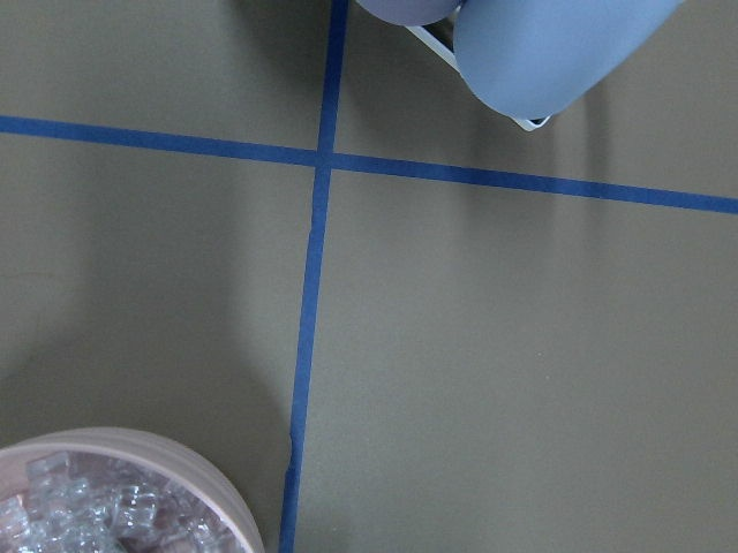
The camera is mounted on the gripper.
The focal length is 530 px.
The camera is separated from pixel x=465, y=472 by 36 cm.
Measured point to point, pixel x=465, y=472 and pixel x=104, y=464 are 23 cm apart.
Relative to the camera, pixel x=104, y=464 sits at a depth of 31 cm.
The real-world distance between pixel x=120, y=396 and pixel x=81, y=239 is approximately 10 cm.
